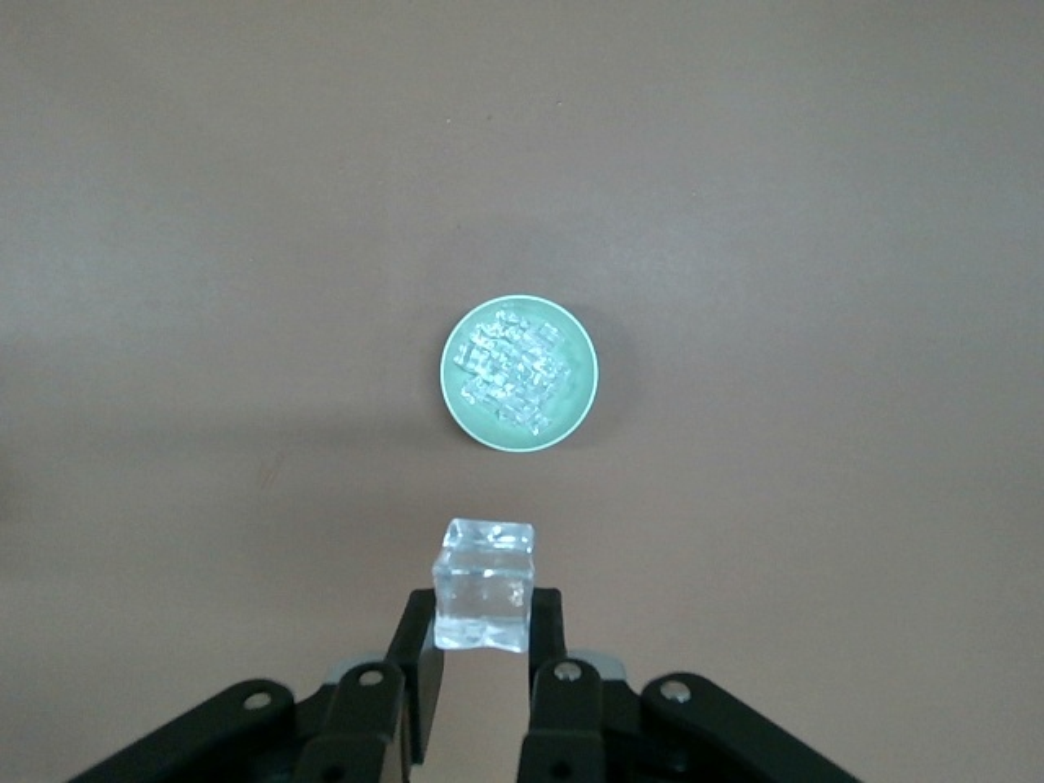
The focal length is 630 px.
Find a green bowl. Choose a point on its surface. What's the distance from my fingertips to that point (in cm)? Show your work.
Where the fingertips would meet: at (484, 623), depth ≈ 16.4 cm
Green bowl: at (571, 403), depth ≈ 55.9 cm
Ahead = object depth − fingertip depth = 55.9 − 16.4 = 39.5 cm
Right of the fingertips ≈ 5.1 cm
Down from the fingertips ≈ -5.1 cm
Straight-line distance = √(ahead² + right² + down²) = √(39.5² + 5.1² + (-5.1)²) = 40.2 cm
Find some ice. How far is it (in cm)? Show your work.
Location: (483, 571)
Edge pixels: (433, 582), (533, 587)
Size in the image = √((533 − 433)² + (587 − 582)²) = 100 px
Real size ≈ 2.4 cm
Distance from the camera = focal length × real size ÷ size in the image = 630 × 2.4 ÷ 100 = 15.1 cm
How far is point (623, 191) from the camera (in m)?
0.572
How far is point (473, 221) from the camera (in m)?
0.577
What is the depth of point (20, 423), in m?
0.603
